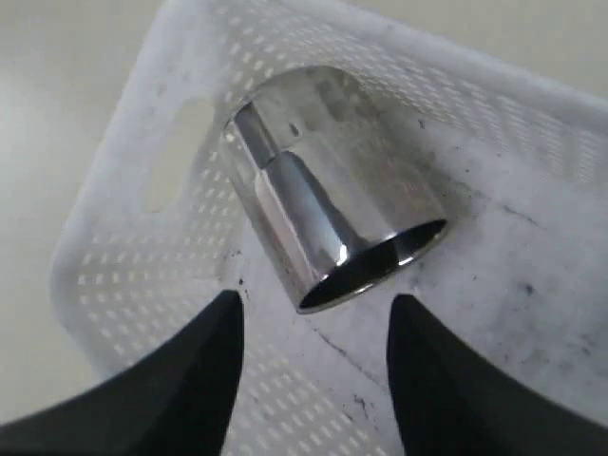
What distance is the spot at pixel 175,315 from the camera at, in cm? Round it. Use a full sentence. The distance between the lens and the spot at pixel 175,315 is 23 centimeters.
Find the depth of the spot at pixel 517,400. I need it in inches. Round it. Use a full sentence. Relative to the camera, the spot at pixel 517,400 sits at a depth of 3 inches.
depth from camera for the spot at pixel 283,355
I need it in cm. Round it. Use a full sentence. Measured from the camera, the spot at pixel 283,355 is 24 centimeters away.
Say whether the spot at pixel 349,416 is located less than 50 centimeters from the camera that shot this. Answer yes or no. Yes.
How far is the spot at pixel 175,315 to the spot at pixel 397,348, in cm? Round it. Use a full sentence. The direct distance between the spot at pixel 175,315 and the spot at pixel 397,348 works out to 15 centimeters.
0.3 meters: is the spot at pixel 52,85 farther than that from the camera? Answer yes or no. Yes.
